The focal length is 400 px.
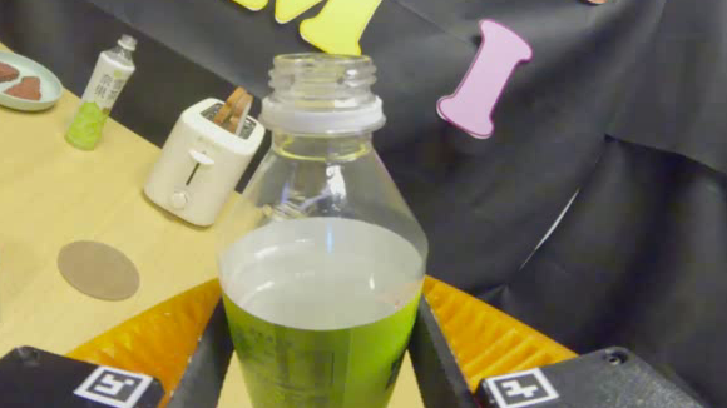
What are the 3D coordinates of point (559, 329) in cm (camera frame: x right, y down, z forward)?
(46.1, 36.7, 83.2)

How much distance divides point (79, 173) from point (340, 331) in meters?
0.572

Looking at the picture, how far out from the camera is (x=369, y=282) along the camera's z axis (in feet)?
0.321

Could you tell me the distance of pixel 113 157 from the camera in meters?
0.591

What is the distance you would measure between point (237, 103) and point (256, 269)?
0.524m

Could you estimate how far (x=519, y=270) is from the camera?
40.09 inches

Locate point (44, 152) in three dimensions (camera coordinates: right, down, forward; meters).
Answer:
(-0.473, -0.060, 0.462)

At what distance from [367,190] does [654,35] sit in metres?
1.228

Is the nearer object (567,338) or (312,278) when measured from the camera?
(312,278)

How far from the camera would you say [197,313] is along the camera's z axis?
0.370 feet

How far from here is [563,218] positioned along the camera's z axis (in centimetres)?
97.0

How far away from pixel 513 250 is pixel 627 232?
328mm

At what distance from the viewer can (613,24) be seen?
825 millimetres

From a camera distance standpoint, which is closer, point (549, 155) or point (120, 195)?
point (120, 195)

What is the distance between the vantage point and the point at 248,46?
712 mm

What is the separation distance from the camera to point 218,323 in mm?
114

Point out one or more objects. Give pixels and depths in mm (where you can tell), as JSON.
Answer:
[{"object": "round brown coaster", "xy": [99, 269], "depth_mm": 365}, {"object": "black cloth wall", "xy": [717, 163]}, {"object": "small capped bottle", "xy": [99, 94], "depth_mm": 486}, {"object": "plate", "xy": [11, 81], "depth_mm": 481}, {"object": "white toaster", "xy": [202, 160], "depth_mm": 515}]

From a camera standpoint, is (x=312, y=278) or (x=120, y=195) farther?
(x=120, y=195)
